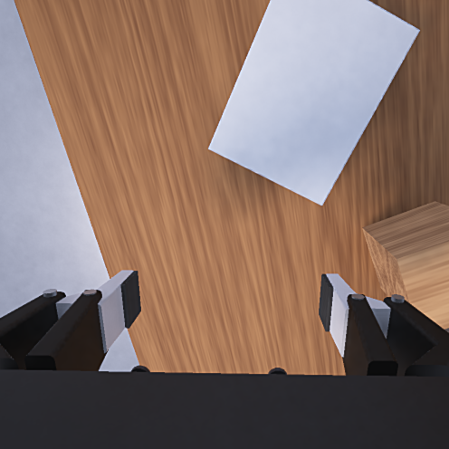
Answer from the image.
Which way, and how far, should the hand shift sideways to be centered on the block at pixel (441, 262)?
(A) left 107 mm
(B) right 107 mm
B
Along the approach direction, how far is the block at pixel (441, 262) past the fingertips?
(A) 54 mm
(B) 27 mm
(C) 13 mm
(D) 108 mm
C
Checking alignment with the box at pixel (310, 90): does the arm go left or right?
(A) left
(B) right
B
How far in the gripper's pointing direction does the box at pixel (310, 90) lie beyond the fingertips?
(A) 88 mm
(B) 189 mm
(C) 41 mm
C
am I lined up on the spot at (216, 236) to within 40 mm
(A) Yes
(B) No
A
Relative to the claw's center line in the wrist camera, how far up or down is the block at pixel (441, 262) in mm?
up 11 mm
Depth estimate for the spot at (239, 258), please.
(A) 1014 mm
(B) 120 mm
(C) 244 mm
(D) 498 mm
C
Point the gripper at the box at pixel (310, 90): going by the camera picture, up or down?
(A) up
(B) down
A
